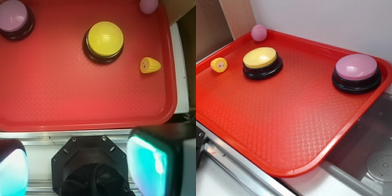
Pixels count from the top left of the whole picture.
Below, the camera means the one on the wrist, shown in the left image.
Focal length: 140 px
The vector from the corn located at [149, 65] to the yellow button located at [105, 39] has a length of 11 cm.
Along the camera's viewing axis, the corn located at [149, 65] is 27 cm out.
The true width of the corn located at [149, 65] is 4 cm.
